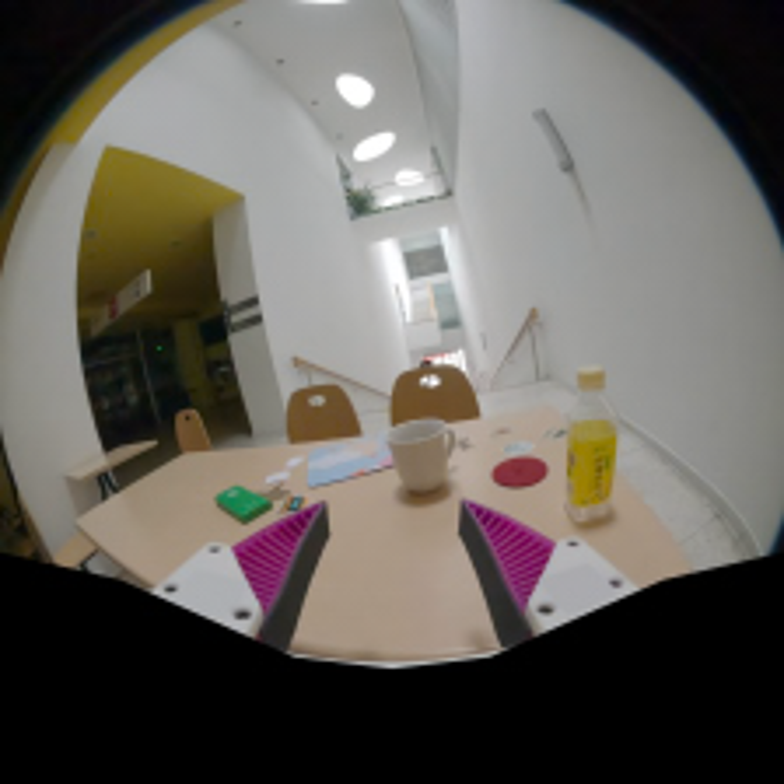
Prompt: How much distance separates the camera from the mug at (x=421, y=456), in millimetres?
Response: Close to 419 millimetres.

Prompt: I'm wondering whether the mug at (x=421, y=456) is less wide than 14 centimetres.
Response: yes

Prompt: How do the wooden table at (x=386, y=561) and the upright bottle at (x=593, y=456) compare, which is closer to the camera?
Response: The nearer one is the upright bottle.

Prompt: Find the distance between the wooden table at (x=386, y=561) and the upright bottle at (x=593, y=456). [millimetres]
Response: About 252 millimetres, straight-line.

